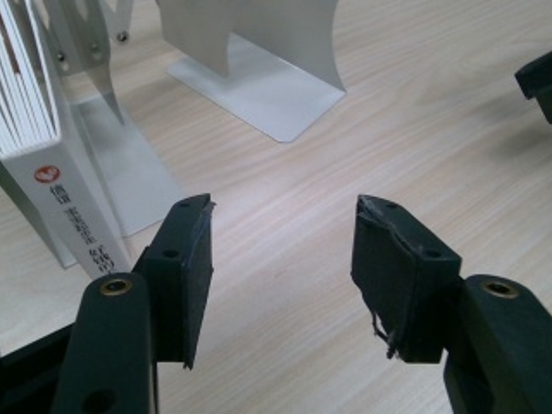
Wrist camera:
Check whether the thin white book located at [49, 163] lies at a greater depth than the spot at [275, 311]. No
